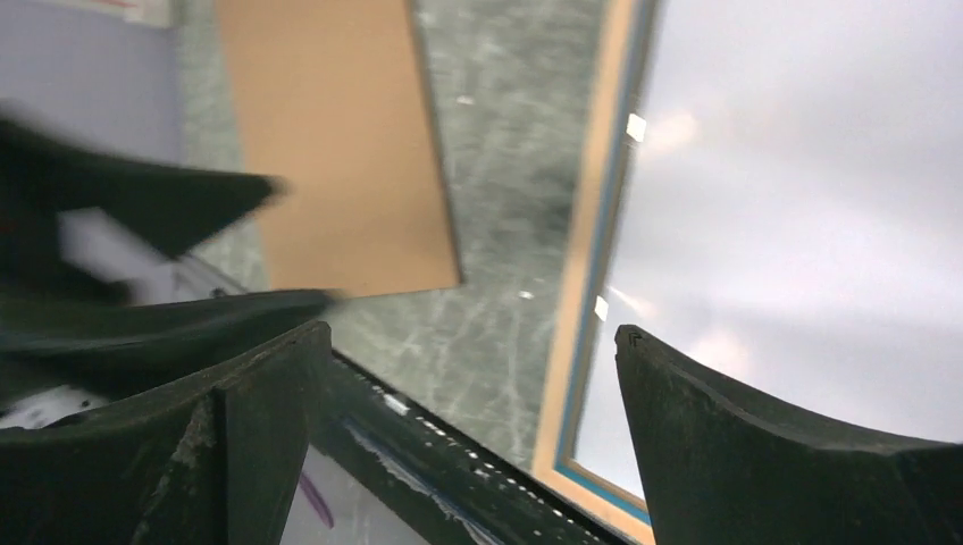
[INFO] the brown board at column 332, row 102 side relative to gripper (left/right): Left.
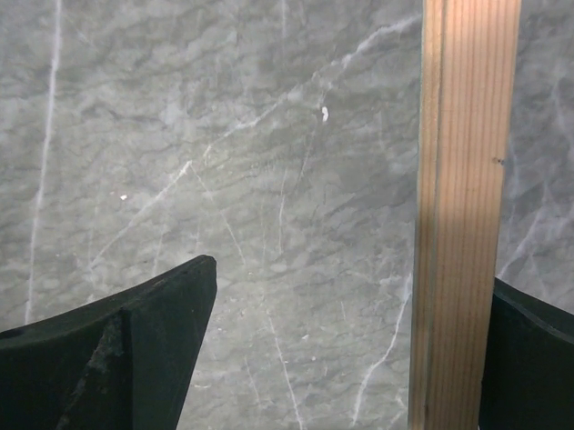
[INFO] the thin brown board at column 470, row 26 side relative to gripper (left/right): Right.
